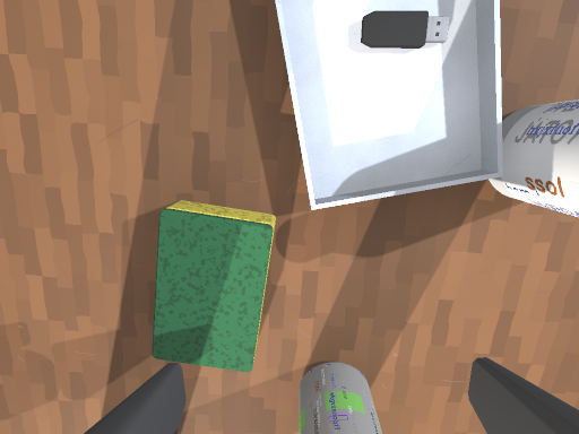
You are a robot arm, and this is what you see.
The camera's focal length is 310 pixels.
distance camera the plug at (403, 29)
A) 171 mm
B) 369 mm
A
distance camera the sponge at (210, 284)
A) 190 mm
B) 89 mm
A
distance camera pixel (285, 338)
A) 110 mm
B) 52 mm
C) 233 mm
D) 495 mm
C
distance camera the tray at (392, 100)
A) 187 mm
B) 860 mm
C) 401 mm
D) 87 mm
A
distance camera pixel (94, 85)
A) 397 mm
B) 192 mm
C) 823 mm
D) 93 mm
B
